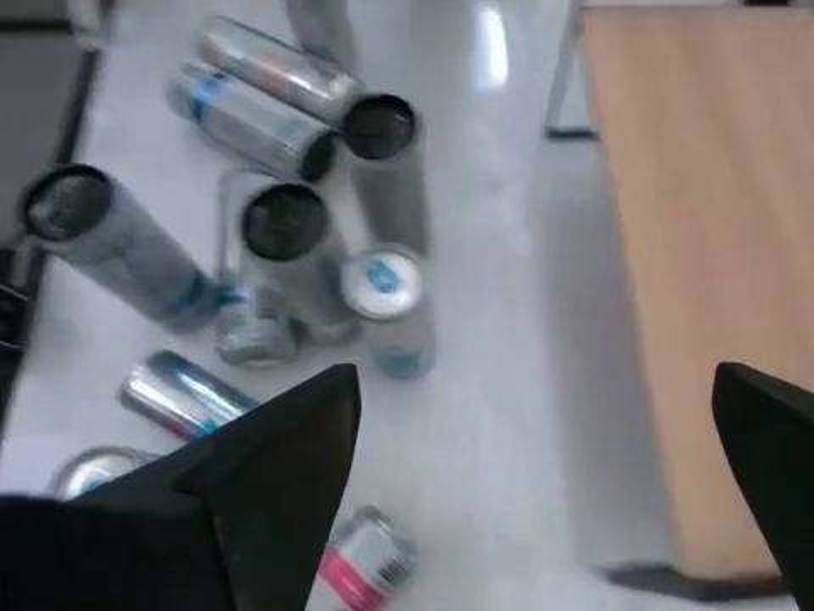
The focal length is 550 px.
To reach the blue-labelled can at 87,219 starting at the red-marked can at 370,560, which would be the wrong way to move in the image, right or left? Right
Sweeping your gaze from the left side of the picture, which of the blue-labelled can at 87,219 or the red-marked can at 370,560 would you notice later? The red-marked can
